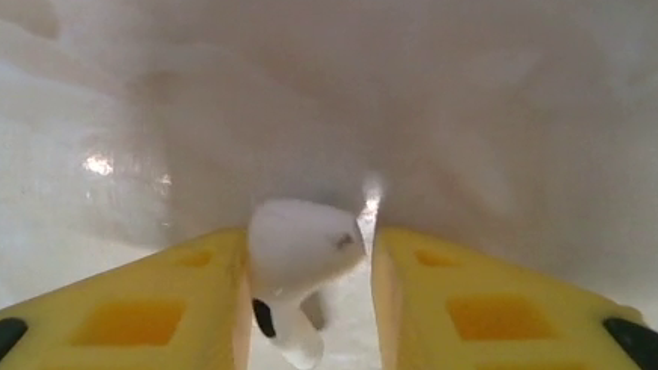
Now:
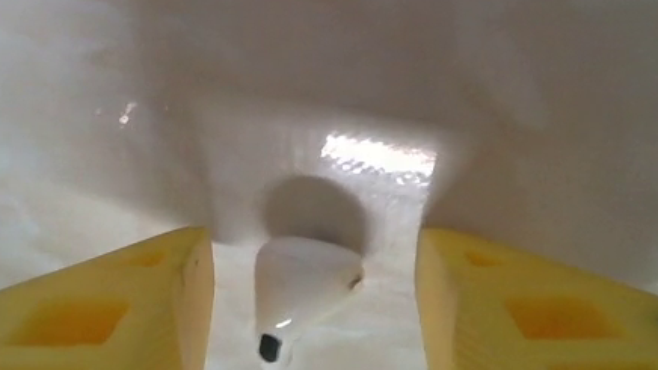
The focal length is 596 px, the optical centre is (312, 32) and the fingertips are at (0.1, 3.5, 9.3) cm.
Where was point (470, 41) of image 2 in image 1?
[443, 136]
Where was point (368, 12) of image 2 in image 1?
[352, 108]
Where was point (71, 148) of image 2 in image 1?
[60, 226]
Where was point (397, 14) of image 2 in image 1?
[378, 111]
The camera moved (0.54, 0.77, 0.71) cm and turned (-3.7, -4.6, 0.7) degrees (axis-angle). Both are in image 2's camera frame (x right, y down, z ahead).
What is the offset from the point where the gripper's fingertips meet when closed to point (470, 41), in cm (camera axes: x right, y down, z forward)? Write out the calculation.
Match in image 1: (443, 136)
Lens distortion: small
With the camera's turn undone = (443, 136) rotated by (3.7, 4.6, -0.7) degrees = (494, 97)
Shift in y = 97 - 41 = 56 px
Pixels from centre = 97 - 32 = 65 px
Depth = (focal length * move down - pixels from centre * move ahead) / shift = (596 * 0.77 - 65 * 0.71) / 56 = (458.92 - 46.15) / 56 = 412.77 / 56 = 7.4 cm
Right of the camera = (x - centre x) * depth / focal length = (470 - 312) * 7.4 / 596 = 2.0 cm
Down from the camera = (y - centre y) * depth / focal length = (41 - 32) * 7.4 / 596 = 0.1 cm
Offset = (right, down, depth) - fingertips = (2.0, 0.1, 7.4) - (0.1, 3.5, 9.3) = (1.9, -3.4, -1.9) cm
Would the fingertips close on that exact spot? no
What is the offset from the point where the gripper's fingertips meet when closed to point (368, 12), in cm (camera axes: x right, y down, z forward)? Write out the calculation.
Match in image 1: (352, 108)
Lens distortion: small
With the camera's turn undone = (352, 108) rotated by (3.7, 4.6, -0.7) degrees = (401, 69)
Shift in y = 69 - 12 = 57 px
Pixels from centre = 69 - 32 = 37 px
Depth = (focal length * move down - pixels from centre * move ahead) / shift = (596 * 0.77 - 37 * 0.71) / 57 = (458.92 - 26.27) / 57 = 432.65 / 57 = 7.6 cm
Right of the camera = (x - centre x) * depth / focal length = (368 - 312) * 7.6 / 596 = 0.7 cm
Down from the camera = (y - centre y) * depth / focal length = (12 - 32) * 7.6 / 596 = -0.3 cm
Offset = (right, down, depth) - fingertips = (0.7, -0.3, 7.6) - (0.1, 3.5, 9.3) = (0.6, -3.8, -1.7) cm
Would the fingertips close on that exact spot? no
